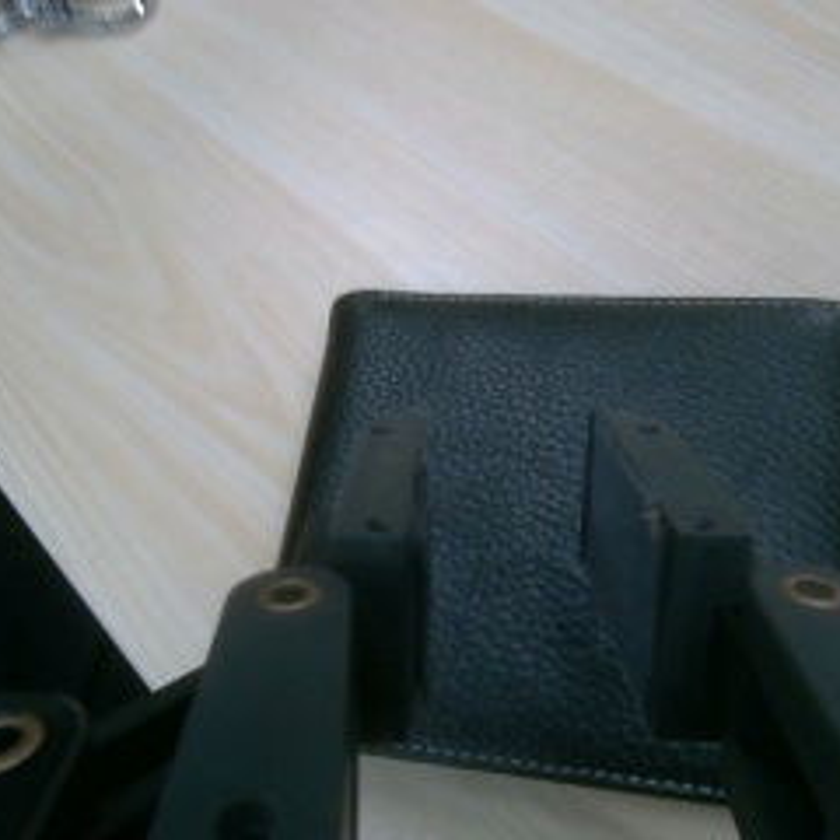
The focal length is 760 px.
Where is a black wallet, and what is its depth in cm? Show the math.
Pixel: (505, 365)
Endpoints: (577, 783), (585, 300)
Size in the image = √((585 - 577)² + (783 - 300)²) = 483 px
Actual size ≈ 9.6 cm
Distance = focal length · actual size / size in the image = 760 · 9.6 / 483 = 15.1 cm
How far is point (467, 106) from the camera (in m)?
0.210
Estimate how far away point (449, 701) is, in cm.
13.9
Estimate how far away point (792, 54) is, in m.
0.194
